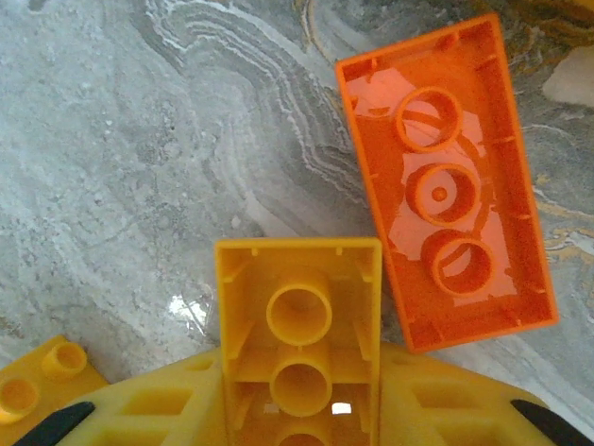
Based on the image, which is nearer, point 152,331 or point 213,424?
point 213,424

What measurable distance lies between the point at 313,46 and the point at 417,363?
0.245ft

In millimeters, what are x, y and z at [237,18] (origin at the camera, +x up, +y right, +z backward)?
(48, -14, -87)

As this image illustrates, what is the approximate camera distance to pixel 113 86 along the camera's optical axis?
9.2cm

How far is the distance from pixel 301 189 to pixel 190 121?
1.28 inches

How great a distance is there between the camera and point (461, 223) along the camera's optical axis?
85 millimetres

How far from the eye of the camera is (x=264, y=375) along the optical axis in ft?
0.248

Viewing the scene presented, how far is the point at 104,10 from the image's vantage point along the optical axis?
8.9cm

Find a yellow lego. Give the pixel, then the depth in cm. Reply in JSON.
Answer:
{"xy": [298, 320], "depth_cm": 7.8}

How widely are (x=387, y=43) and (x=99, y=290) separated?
0.321ft

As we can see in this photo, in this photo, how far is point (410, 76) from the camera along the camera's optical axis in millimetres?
82

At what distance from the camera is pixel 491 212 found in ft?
0.277

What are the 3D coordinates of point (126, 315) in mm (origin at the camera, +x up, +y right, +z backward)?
(-25, -47, -102)

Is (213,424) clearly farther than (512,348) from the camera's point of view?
No

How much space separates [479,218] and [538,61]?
37mm

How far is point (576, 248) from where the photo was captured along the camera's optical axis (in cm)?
8.7

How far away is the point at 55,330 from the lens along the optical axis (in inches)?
4.12

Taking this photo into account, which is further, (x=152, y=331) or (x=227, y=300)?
(x=152, y=331)
